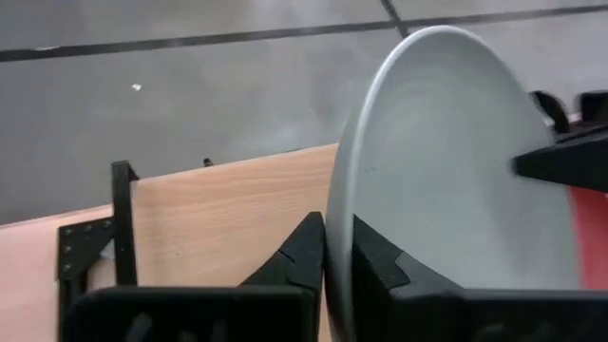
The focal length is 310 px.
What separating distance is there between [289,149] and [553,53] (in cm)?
209.2

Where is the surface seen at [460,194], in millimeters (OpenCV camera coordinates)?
(86, 12, 170)

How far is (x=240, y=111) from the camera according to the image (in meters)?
1.531

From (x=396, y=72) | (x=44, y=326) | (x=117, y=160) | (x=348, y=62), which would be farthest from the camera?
(x=348, y=62)

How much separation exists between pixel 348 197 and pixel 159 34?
76.15 inches

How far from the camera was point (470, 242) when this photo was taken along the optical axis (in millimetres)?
169

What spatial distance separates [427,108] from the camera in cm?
15.1

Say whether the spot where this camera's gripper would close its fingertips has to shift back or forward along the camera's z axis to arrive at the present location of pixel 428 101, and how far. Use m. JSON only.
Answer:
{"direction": "forward", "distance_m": 0.041}

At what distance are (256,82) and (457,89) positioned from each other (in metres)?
1.568

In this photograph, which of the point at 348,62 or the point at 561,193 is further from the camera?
the point at 348,62

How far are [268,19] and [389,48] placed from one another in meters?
0.765

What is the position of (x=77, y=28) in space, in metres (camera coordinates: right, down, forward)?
(-1.205, -0.768, 1.604)

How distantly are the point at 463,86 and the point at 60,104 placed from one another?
1.743 metres

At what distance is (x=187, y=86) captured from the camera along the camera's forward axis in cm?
154.3

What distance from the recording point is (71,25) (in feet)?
5.275

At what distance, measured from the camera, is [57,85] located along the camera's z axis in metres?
1.436

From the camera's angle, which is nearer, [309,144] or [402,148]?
[402,148]

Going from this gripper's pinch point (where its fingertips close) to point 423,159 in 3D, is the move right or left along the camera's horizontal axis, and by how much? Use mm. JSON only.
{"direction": "right", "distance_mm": 48}

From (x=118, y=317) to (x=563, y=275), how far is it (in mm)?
230

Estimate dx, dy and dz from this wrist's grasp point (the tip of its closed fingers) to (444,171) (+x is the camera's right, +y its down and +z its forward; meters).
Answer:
(0.063, -0.020, 0.053)

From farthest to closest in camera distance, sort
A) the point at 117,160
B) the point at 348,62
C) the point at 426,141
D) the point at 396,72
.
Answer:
1. the point at 348,62
2. the point at 117,160
3. the point at 426,141
4. the point at 396,72

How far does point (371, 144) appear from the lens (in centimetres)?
12.7

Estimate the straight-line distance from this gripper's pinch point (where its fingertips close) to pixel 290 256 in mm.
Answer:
41

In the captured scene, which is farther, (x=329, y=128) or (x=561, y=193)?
(x=329, y=128)

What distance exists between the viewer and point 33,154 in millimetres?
1275

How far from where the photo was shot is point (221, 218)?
252 millimetres

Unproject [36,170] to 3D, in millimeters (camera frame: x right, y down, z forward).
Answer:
(-1105, -13, 1248)
